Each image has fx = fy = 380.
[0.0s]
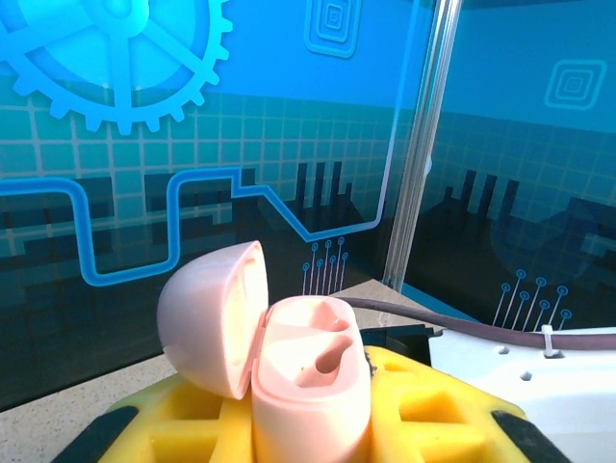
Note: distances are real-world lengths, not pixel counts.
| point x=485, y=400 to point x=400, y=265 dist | 88.3 cm |
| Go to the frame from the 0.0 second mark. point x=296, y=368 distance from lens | 6.9 cm |
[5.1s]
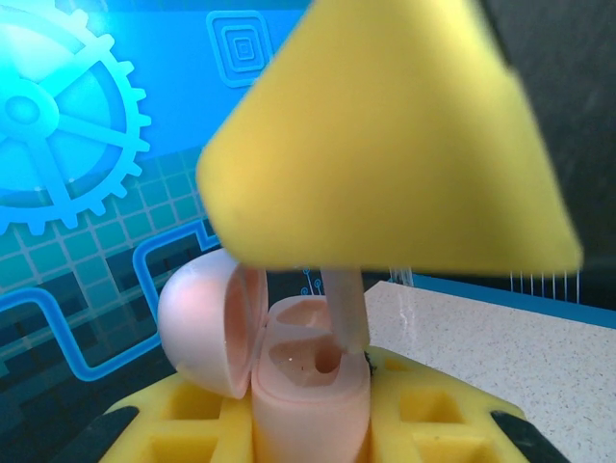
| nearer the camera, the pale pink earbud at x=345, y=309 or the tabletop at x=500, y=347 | The pale pink earbud |
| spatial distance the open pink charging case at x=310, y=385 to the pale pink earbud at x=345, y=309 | 1.4 cm |
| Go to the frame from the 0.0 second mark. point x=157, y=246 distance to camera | 54.3 cm |
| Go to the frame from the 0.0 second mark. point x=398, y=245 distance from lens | 91.2 cm |
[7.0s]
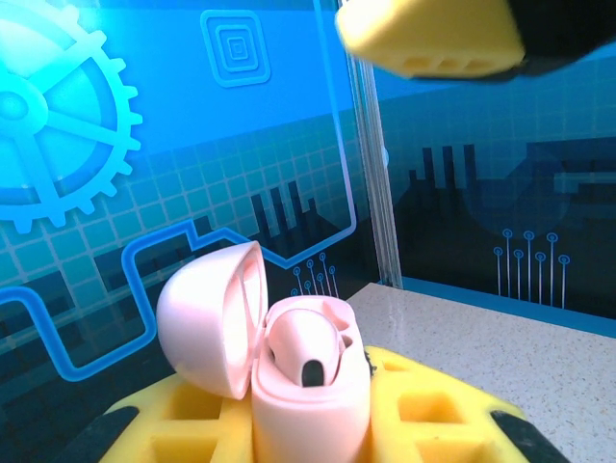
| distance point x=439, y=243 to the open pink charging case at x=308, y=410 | 80.6 cm |
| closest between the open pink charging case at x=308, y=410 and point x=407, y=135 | The open pink charging case at x=308, y=410 |
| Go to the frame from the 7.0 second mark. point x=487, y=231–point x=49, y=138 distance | 72.7 cm |
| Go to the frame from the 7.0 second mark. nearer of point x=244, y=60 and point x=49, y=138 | Point x=49, y=138 |
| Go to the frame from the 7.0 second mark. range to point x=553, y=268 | 65.9 cm |
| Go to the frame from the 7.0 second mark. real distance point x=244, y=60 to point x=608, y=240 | 65.5 cm |
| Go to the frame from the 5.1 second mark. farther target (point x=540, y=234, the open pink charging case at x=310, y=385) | The open pink charging case at x=310, y=385 |
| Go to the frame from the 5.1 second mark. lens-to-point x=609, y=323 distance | 59.2 cm |
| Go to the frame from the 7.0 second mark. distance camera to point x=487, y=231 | 72.4 cm |
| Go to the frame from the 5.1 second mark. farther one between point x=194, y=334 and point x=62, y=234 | Point x=62, y=234 |
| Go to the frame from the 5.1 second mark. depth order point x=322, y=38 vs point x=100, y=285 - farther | Point x=100, y=285 |
